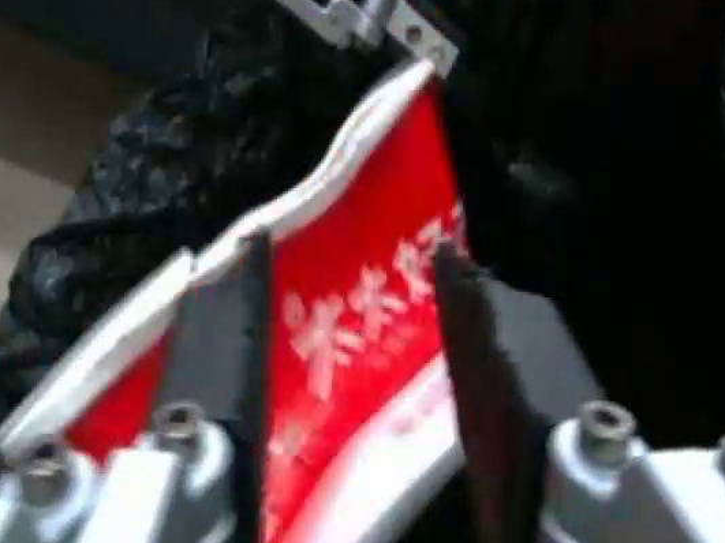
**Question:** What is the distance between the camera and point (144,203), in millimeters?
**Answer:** About 224 millimeters from the camera.

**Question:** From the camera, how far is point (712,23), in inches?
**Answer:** Looks like 9 inches.

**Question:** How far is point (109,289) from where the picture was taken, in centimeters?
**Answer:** Approximately 21 centimeters.

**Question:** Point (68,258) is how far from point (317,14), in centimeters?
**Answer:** ~11 centimeters

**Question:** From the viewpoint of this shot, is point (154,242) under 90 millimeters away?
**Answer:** No

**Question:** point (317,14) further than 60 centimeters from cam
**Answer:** No

